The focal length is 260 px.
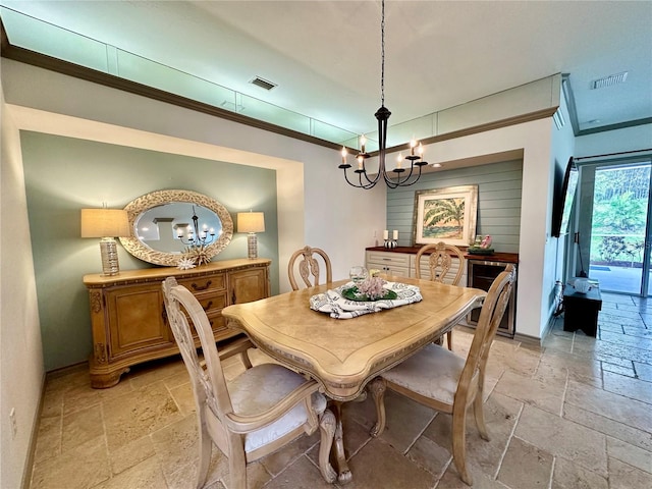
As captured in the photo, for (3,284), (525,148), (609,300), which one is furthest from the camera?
(609,300)

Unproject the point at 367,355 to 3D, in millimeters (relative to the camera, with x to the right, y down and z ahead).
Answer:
(180, 482, 1129)

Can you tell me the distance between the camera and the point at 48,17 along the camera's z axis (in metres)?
2.03

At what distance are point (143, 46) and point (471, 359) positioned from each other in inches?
138

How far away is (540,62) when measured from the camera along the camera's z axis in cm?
255

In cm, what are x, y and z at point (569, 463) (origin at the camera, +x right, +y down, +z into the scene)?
(139, 124, 147)

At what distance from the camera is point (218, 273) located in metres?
2.82

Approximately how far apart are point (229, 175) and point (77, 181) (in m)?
1.48

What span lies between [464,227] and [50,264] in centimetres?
486

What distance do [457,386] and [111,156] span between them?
3475 mm

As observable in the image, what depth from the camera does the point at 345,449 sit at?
62.2 inches

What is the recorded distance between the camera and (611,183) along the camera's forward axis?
451 centimetres

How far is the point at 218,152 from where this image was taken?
2.93 metres

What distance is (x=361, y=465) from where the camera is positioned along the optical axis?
1.47 metres

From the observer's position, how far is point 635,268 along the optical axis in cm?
451

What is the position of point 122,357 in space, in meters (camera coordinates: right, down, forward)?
(-1.80, 1.00, 2.29)

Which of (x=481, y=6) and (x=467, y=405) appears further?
(x=481, y=6)

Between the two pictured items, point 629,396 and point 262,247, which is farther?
point 262,247

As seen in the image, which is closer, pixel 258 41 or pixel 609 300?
pixel 258 41

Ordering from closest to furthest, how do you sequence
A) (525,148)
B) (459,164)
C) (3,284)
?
1. (3,284)
2. (525,148)
3. (459,164)

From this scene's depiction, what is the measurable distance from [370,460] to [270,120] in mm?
3543

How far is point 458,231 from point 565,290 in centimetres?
154

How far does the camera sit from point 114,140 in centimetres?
246
